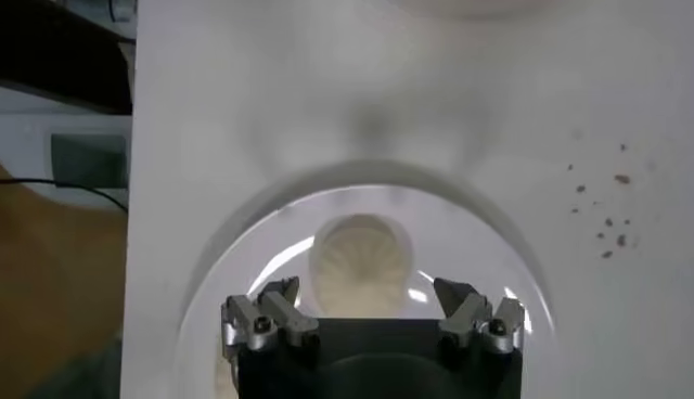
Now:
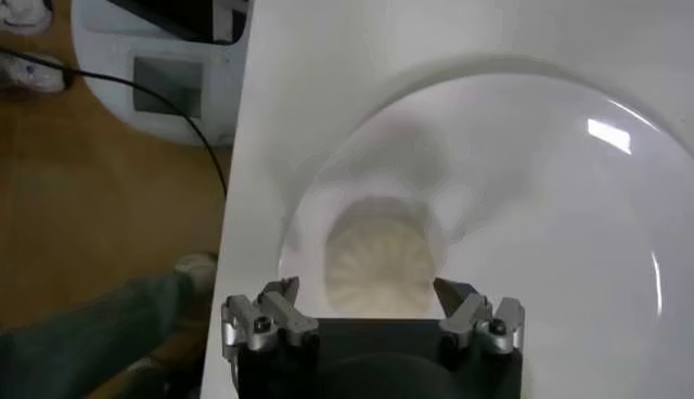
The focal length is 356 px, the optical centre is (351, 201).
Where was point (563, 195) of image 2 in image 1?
[415, 275]
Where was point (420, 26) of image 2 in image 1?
[281, 143]
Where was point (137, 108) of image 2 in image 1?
[57, 184]
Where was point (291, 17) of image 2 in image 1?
[167, 146]
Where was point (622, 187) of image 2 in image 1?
[460, 262]
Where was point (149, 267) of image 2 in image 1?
[91, 339]
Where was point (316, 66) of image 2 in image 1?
[194, 186]
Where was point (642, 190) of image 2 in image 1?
[475, 264]
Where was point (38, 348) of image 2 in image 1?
out of view
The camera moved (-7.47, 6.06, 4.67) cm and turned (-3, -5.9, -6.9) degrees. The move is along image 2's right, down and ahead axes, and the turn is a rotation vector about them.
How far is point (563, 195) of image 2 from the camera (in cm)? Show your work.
Same point in image 1: (415, 275)
Lens distortion: small
Without the rotation = (415, 275) rotated by (3, 5.9, 6.9) degrees = (444, 267)
Parallax in x = 444 - 563 = -119 px
Pixels from centre = 444 - 351 = 93 px
Depth = (focal length × move right - pixels from centre × move ahead) / parallax = (356 × (-7.47) - 93 × 4.67) / (-119) = (-2659.32 - 434.31) / (-119) = -3093.63 / (-119) = 26.0 cm
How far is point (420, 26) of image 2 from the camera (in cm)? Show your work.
Same point in image 1: (281, 143)
Lens distortion: small
Without the rotation = (281, 143) rotated by (3, 5.9, 6.9) degrees = (326, 119)
Parallax in x = 326 - 420 = -94 px
Pixels from centre = 326 - 351 = -25 px
Depth = (focal length × move right - pixels from centre × move ahead) / parallax = (356 × (-7.47) - (-25) × 4.67) / (-94) = (-2659.32 - (-116.75)) / (-94) = -2542.57 / (-94) = 27.0 cm
